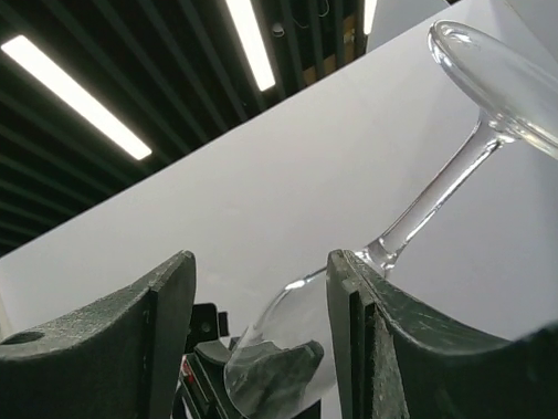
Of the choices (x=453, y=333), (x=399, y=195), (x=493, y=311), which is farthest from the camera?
(x=399, y=195)

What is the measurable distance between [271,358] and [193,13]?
1955mm

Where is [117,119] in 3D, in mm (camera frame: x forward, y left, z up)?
(2330, 863, 479)

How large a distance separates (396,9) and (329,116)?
459 millimetres

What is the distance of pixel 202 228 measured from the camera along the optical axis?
29.06 inches

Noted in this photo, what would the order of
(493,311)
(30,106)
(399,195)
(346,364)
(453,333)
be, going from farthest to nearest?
(30,106) > (399,195) > (493,311) > (346,364) > (453,333)

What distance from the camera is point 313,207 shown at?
27.89 inches

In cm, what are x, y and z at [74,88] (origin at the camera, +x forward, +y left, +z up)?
(198.6, 93.4, 55.0)

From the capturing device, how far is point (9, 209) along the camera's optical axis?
257.8 centimetres

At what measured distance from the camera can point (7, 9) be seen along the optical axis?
1497mm

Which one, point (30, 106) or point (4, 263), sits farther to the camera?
point (30, 106)

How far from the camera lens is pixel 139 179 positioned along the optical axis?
3051 millimetres

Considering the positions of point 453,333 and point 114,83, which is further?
point 114,83

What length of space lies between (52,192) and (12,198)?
0.739 feet

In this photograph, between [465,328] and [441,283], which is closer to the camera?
[465,328]

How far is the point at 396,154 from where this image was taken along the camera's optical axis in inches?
27.62

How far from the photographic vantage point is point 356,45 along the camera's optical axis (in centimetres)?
277.7

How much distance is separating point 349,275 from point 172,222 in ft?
2.188

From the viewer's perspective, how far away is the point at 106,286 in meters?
0.744

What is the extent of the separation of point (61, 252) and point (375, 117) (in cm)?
59.9

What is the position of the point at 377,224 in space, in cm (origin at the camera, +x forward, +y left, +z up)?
(67.9, -15.4, -2.4)

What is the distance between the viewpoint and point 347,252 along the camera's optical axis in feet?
0.457

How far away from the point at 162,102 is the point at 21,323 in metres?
1.856
